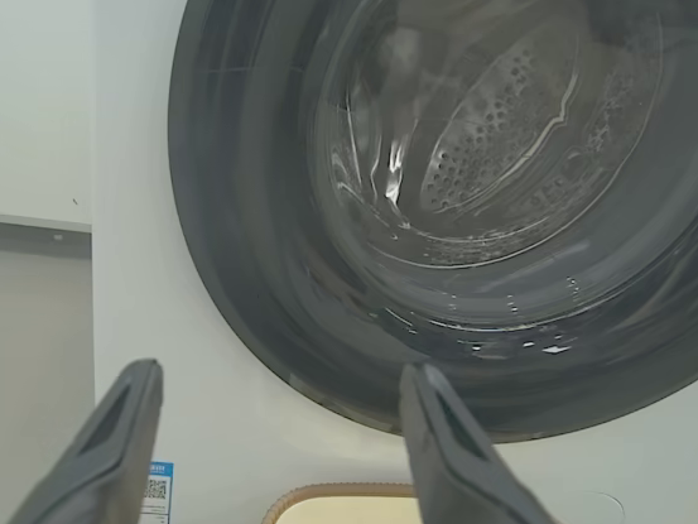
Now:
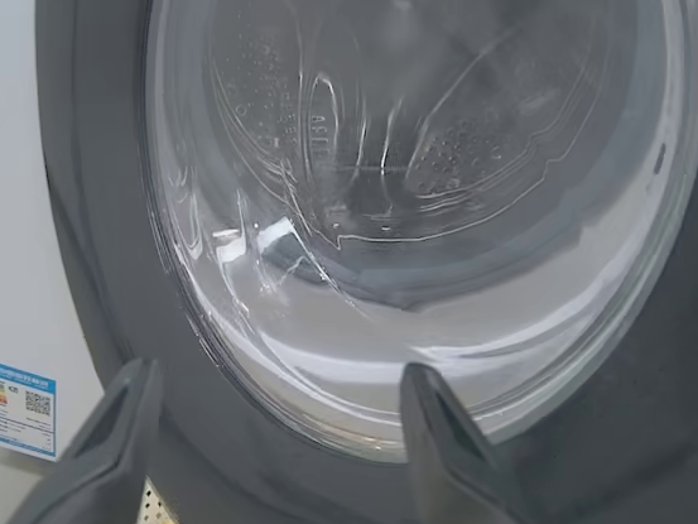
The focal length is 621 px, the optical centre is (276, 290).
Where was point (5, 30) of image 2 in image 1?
[123, 133]
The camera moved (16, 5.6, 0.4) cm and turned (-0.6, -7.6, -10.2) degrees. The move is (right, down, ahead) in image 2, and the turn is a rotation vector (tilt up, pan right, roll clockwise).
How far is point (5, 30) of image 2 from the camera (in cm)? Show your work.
Same point in image 1: (123, 133)
Lens distortion: small
Without the rotation = (123, 133) rotated by (0.6, 7.6, 10.2) degrees = (237, 112)
Shift in x = 237 − 5 = 232 px
Pixels from centre = 237 − 276 = -39 px
Depth = (focal length × move right − pixels from centre × move ahead) ÷ shift = (621 × 16 − (-39) × 0.4) ÷ 232 = (9936 − (-15.6)) ÷ 232 = 9951.6 ÷ 232 = 42.9 cm
